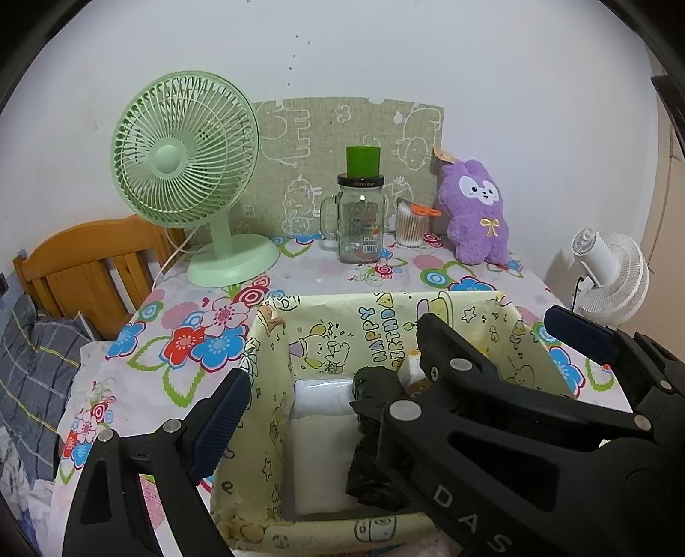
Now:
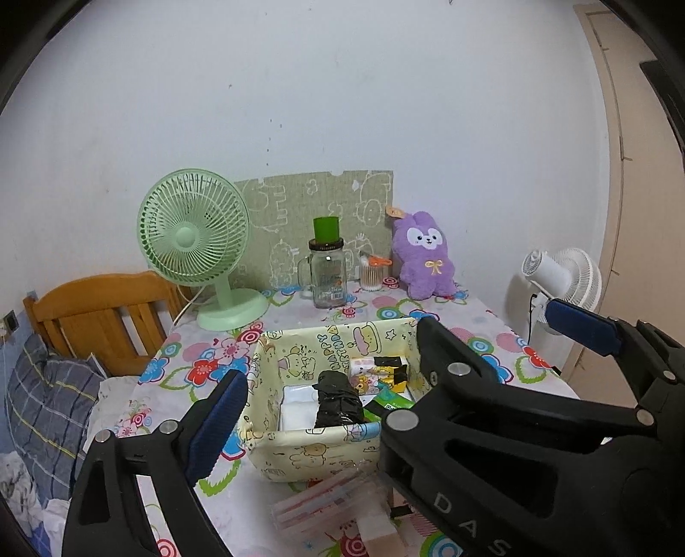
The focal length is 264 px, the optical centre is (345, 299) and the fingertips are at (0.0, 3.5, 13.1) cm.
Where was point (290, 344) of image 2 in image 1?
[310, 320]
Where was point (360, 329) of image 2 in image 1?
[428, 303]
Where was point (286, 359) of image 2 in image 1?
[303, 342]
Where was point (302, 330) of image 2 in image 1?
[331, 298]
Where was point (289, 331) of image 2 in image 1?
[310, 299]
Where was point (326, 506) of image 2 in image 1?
out of view
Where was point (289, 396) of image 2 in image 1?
[303, 397]
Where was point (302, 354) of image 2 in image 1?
[329, 337]
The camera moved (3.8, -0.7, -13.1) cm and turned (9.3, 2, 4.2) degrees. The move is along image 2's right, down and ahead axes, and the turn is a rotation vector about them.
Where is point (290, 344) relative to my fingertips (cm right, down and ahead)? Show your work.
Same point in image 1: (310, 320)
Lens distortion: small
With the camera's turn undone = (310, 320) rotated by (-9.3, -2, -4.2) degrees = (303, 367)
Shift in y = 367 - 344 = 23 px
Pixels from centre = 367 - 299 = 68 px
Depth = (focal length * move down - pixels from centre * move ahead) / shift = (264 * (-0.7) - 68 * (-13.1)) / 23 = (-184.8 - (-890.8)) / 23 = 706 / 23 = 30.7 cm
Right of the camera ≈ -6.6 cm
Down from the camera ≈ 5.3 cm
From the fingertips = (right, down, depth) - fingertips = (-6.6, 5.3, 30.7) - (0.0, 3.5, 13.1) = (-6.6, 1.8, 17.6) cm
Between the fingers? no
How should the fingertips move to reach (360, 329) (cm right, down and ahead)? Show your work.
Same point in image 1: (428, 303)
Lens distortion: small
With the camera's turn undone = (428, 303) rotated by (-9.3, -2, -4.2) degrees = (421, 340)
Shift in x = 421 - 360 = 61 px
Pixels from centre = 421 - 345 = 76 px
Depth = (focal length * move right - pixels from centre * move ahead) / shift = (264 * 3.8 - 76 * (-13.1)) / 61 = (1003.2 - (-995.6)) / 61 = 1998.8 / 61 = 32.8 cm
Right of the camera = (x - centre x) * depth / focal length = (360 - 345) * 32.8 / 264 = 1.9 cm
Down from the camera = (y - centre y) * depth / focal length = (329 - 299) * 32.8 / 264 = 3.7 cm
From the fingertips = (right, down, depth) - fingertips = (1.9, 3.7, 32.8) - (0.0, 3.5, 13.1) = (1.9, 0.2, 19.7) cm
Between the fingers? no
